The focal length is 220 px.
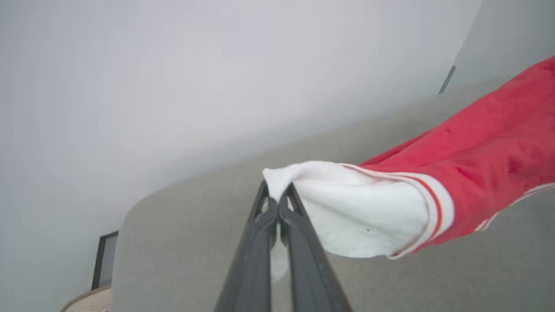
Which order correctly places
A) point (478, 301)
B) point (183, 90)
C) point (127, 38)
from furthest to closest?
point (183, 90) → point (127, 38) → point (478, 301)

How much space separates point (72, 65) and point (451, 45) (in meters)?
0.881

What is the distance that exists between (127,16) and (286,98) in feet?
1.189

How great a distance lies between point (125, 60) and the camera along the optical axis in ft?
1.247

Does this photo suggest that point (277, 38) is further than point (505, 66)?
No

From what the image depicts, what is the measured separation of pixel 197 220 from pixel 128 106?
0.878 feet

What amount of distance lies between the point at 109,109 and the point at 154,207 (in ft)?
0.697

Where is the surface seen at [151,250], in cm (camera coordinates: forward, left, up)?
(37.2, 21.9, -16.4)

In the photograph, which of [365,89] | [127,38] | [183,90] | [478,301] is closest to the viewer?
[478,301]

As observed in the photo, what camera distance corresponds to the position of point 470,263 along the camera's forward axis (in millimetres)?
303

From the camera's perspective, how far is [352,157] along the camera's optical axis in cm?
41.4

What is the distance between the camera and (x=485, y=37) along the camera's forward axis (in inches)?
23.43

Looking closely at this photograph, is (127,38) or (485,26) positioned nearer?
(127,38)

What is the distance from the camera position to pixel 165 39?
0.379 metres

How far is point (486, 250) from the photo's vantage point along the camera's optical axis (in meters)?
0.308

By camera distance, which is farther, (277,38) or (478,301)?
(277,38)

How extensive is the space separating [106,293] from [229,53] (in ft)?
1.586

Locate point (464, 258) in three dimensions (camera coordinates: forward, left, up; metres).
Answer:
(0.308, -0.274, -0.151)

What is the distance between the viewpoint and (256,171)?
16.83 inches

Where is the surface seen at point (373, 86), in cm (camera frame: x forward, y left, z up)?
(61.7, -27.9, 20.3)

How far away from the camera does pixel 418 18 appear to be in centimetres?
48.7

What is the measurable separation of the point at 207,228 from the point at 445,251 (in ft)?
1.241

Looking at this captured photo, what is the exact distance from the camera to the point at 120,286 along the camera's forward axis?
13.59 inches
